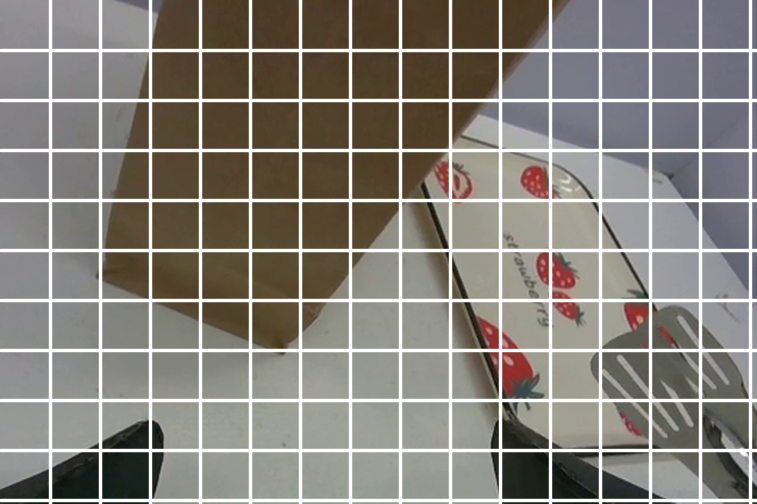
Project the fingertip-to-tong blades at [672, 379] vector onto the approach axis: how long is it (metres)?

0.087 metres

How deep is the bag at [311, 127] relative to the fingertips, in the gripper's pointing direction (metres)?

0.134 metres

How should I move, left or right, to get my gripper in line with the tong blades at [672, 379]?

right

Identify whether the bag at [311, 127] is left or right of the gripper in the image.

left

